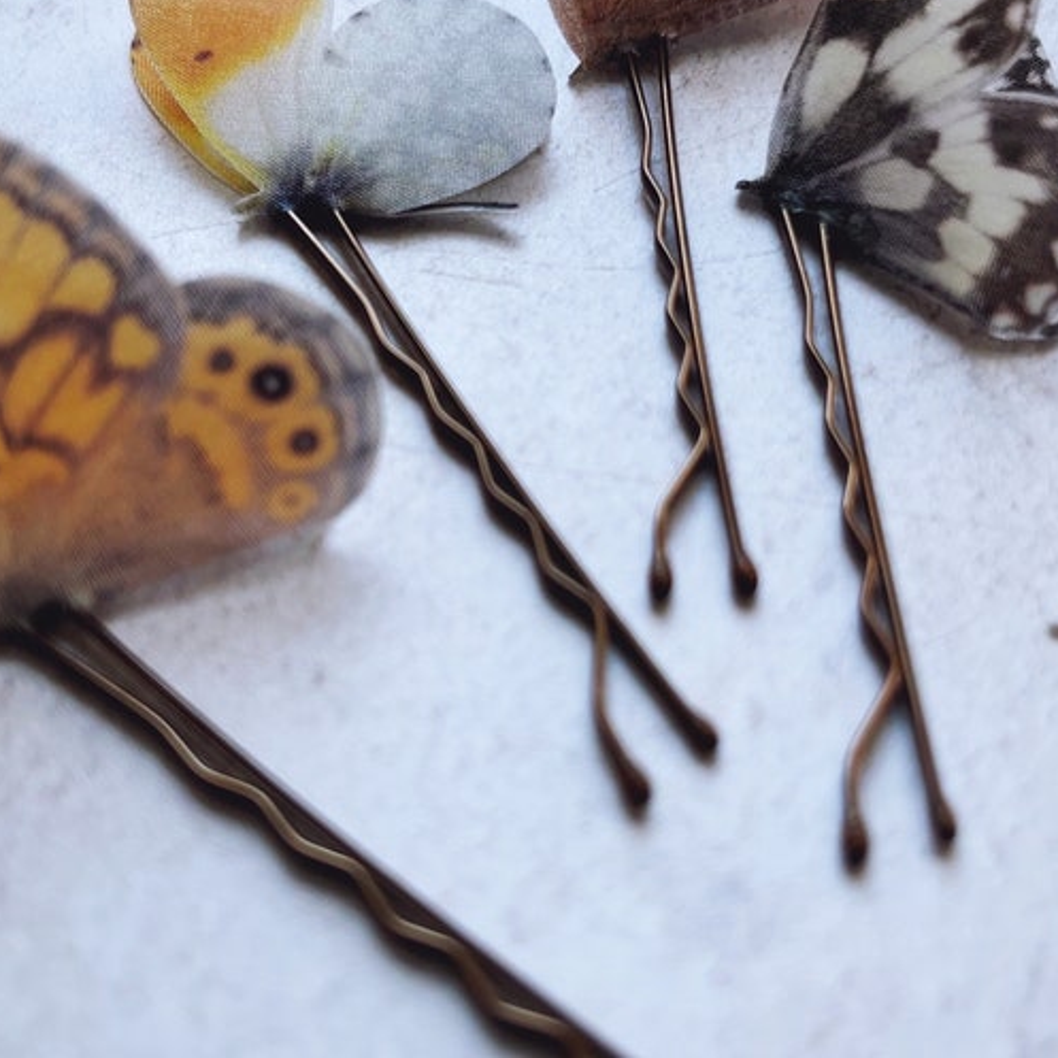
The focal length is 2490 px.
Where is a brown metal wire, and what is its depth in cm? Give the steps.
Location: (871, 556)
Edges: (820, 224), (941, 844)
Span in pixels = √((941 − 820)² + (844 − 224)²) = 632 px
Actual span ≈ 4.0 cm
Distance = focal length × actual span ÷ span in pixels = 2490 × 4.0 ÷ 632 = 15.8 cm
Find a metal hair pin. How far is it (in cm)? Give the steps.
Location: (296, 822)
Edges: (37, 614), (612, 1056)
Span in pixels = √((612 − 37)² + (1056 − 614)²) = 725 px
Actual span ≈ 4.3 cm
Distance = focal length × actual span ÷ span in pixels = 2490 × 4.3 ÷ 725 = 14.8 cm
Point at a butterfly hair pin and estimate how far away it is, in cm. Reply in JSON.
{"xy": [935, 173], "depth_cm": 17.1}
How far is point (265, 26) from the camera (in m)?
0.178
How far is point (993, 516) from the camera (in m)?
0.163
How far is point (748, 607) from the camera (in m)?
0.158
